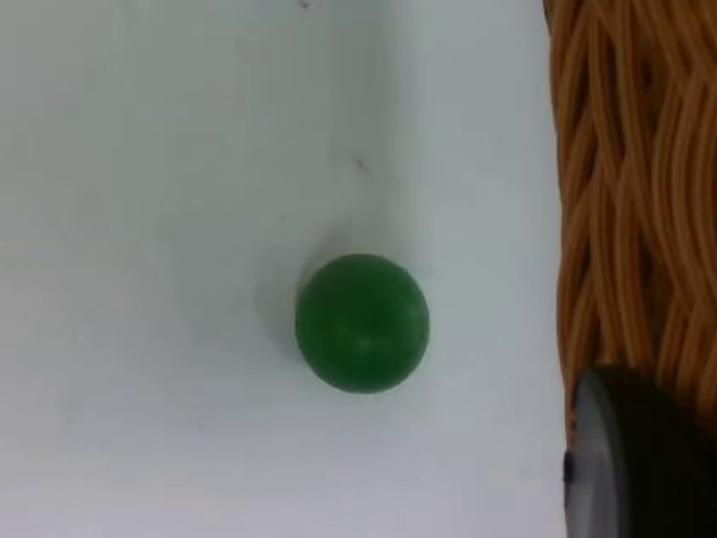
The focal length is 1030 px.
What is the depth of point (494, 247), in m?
0.383
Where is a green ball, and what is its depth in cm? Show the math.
Position in the image: (362, 320)
Edges: (362, 254), (362, 393)
Span in pixels = 393 - 254 = 139 px
Actual span ≈ 4.4 cm
Depth = focal length × actual span / span in pixels = 1030 × 4.4 / 139 = 32.6 cm
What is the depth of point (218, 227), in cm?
33.7
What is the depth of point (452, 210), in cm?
37.7
